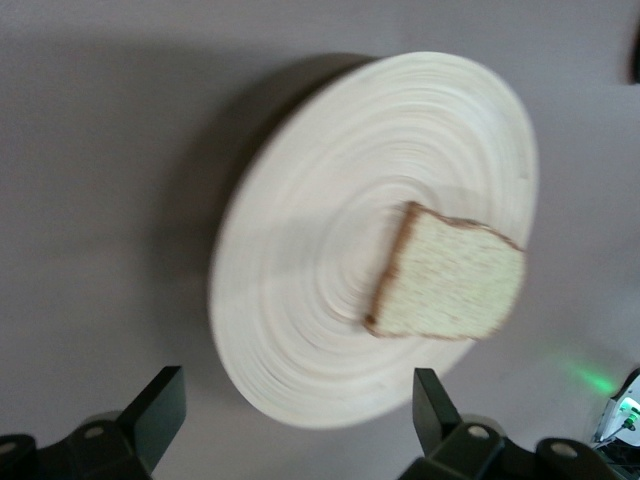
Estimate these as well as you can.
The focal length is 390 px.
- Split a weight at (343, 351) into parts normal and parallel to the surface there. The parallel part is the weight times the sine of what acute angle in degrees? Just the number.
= 12
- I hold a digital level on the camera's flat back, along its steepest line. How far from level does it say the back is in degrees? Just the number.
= 38
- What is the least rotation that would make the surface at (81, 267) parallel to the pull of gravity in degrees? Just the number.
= 90
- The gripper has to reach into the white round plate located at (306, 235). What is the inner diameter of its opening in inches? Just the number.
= 11
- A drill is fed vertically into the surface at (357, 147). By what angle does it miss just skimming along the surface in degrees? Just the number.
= 73
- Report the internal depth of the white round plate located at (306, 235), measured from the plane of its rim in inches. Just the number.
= 1
